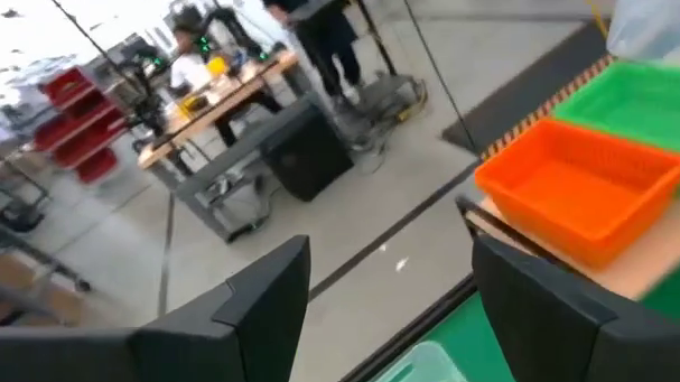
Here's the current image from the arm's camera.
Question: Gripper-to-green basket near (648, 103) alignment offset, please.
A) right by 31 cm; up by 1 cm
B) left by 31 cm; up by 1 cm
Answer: A) right by 31 cm; up by 1 cm

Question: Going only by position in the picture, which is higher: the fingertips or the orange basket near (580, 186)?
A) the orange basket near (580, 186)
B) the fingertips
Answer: A) the orange basket near (580, 186)

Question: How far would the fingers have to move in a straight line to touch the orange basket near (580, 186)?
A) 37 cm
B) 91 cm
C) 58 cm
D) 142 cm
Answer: A) 37 cm

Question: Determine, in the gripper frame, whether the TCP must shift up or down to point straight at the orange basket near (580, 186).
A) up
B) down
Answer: B) down

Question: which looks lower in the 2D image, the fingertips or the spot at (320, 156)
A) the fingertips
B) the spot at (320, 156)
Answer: A) the fingertips

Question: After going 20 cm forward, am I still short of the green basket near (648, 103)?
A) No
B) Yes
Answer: B) Yes

